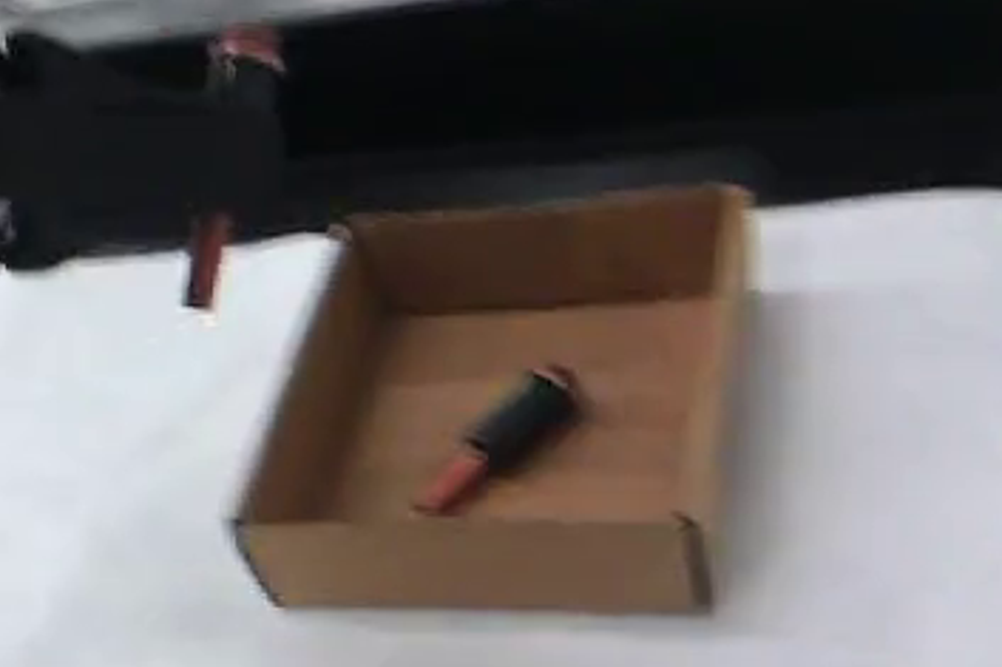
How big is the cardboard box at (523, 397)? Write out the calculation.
Actual size ≈ 13.7 cm
Endpoints: (284, 393), (724, 401)
Size in the image = √((724 - 284)² + (401 - 393)²) = 440 px
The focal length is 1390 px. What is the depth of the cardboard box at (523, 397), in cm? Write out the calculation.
Distance = focal length × actual size / size in the image = 1390 × 13.7 / 440 = 43.3 cm
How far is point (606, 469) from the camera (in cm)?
43.2
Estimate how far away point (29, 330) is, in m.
0.540
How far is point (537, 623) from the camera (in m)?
0.406
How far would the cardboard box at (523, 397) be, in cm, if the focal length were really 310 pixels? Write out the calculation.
Distance = focal length × actual size / size in the image = 310 × 13.7 / 440 = 9.7 cm
